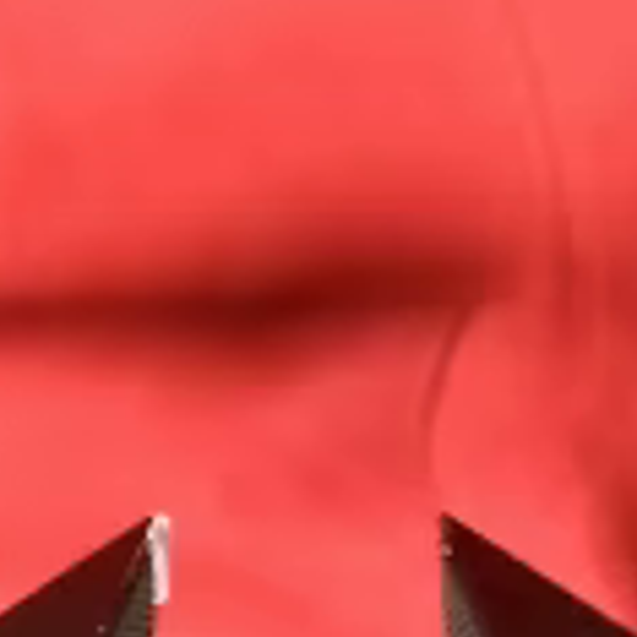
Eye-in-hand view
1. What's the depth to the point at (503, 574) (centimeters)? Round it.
Depth: 15 centimeters.
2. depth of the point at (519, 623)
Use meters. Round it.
I'd estimate 0.14 meters.
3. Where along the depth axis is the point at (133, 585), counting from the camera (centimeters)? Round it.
It's 14 centimeters away.
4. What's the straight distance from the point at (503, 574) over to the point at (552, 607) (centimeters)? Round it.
approx 1 centimeter
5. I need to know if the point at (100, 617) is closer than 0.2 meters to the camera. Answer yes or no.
yes
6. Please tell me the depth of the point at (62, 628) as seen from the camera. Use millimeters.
Its depth is about 125 millimeters.
